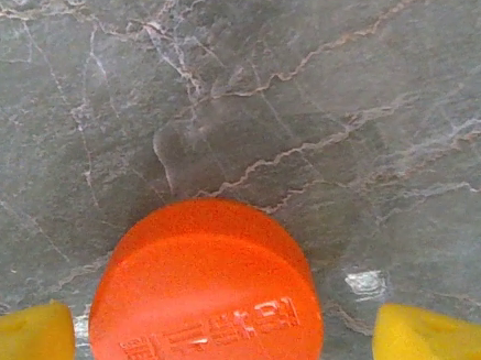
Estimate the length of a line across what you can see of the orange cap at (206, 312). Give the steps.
Actual span ≈ 4.8 cm
Edges: (90, 312), (321, 312)
Span in pixels = 321 − 90 = 231 px
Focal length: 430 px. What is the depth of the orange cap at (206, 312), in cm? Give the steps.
Depth = focal length × actual span ÷ span in pixels = 430 × 4.8 ÷ 231 = 8.9 cm
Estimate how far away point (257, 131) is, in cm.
9.6
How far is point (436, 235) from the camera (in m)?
0.104
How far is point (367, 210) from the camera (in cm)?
10.2
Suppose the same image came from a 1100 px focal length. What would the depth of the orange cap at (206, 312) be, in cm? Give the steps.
Depth = focal length × actual span ÷ span in pixels = 1100 × 4.8 ÷ 231 = 22.9 cm
